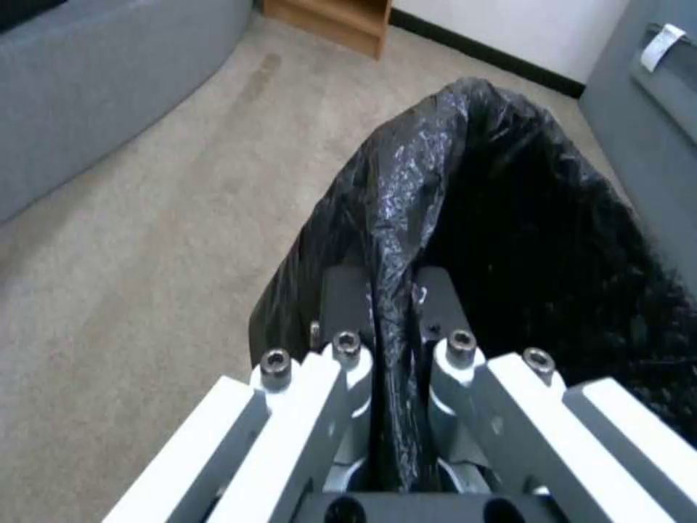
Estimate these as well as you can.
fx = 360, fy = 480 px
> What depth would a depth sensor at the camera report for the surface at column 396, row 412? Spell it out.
ninety-four millimetres
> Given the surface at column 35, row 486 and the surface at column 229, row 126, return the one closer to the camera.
the surface at column 35, row 486
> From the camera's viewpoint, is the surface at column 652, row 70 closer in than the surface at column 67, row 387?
no
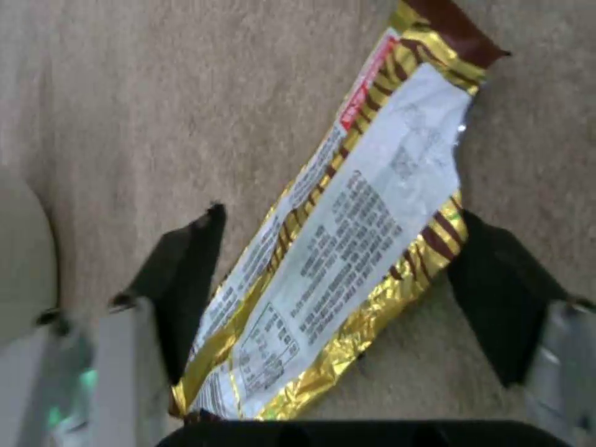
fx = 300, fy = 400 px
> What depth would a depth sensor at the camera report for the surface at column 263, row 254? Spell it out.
one hundred sixty-three millimetres
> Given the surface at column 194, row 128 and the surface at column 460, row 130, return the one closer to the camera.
the surface at column 460, row 130
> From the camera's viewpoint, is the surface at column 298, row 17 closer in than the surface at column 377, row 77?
no
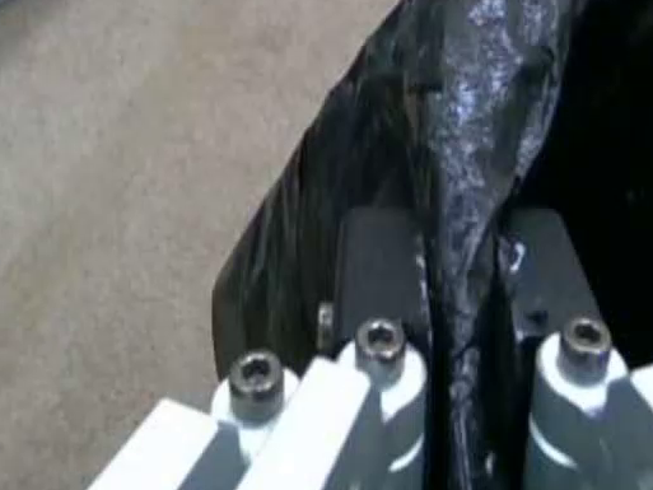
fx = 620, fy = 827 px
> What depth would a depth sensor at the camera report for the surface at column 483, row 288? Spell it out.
ninety-three millimetres
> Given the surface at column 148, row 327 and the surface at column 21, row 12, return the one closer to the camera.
the surface at column 148, row 327
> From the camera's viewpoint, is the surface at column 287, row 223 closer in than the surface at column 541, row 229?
no
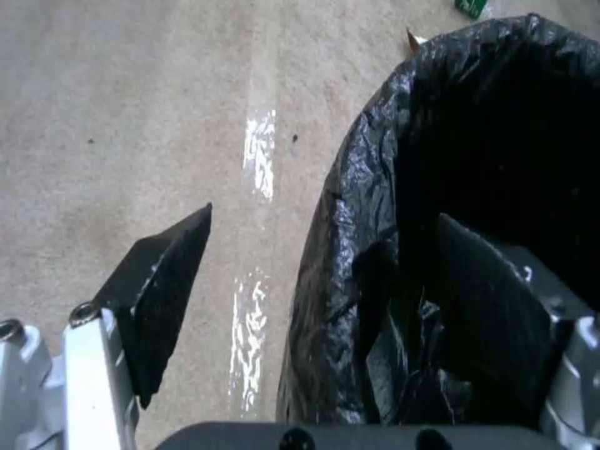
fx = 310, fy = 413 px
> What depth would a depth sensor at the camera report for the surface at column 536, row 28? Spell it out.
one hundred fifty-nine millimetres
